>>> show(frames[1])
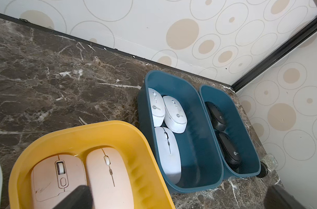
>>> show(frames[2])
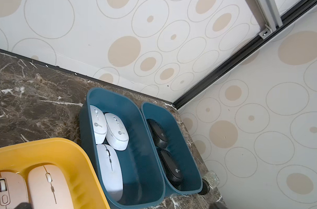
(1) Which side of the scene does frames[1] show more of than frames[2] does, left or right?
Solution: Left.
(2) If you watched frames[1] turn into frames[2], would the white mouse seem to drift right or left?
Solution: Left.
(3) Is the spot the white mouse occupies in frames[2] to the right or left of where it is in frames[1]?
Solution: Left.
